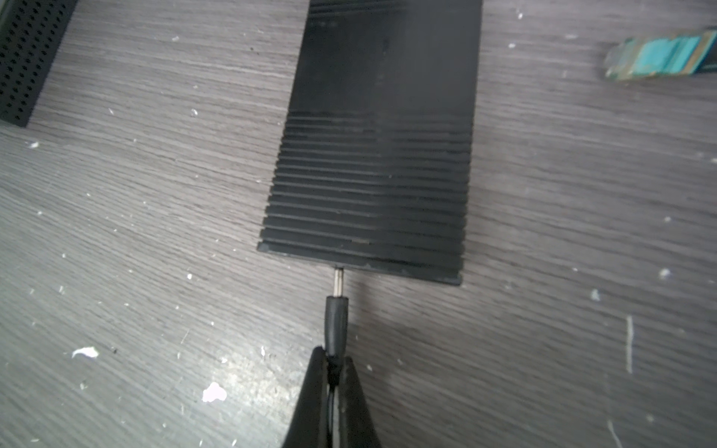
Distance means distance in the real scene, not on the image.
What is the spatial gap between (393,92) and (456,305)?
7.8 cm

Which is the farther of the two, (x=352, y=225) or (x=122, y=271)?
(x=122, y=271)

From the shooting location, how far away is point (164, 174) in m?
0.136

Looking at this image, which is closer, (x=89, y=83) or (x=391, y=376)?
(x=391, y=376)

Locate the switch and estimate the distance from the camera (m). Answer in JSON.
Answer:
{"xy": [372, 174], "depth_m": 0.087}

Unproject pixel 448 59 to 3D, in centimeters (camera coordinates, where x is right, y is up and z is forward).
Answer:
(3.7, 5.5, 8.8)

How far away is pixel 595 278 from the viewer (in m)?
0.087

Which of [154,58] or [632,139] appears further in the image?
[154,58]

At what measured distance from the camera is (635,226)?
87mm

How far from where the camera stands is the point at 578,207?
9.2 cm

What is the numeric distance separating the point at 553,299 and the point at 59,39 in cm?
32.4

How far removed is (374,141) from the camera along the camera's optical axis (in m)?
0.090

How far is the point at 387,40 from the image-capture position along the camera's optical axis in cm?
9.6

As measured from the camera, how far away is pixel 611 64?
0.304 ft

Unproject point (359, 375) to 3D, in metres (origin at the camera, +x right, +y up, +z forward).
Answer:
(0.006, -0.054, 0.097)

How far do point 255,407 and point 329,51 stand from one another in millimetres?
140

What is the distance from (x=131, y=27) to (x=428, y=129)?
0.678ft

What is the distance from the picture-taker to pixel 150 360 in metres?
0.117

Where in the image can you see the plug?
(336, 317)

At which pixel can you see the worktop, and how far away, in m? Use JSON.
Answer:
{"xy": [155, 202], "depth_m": 0.134}
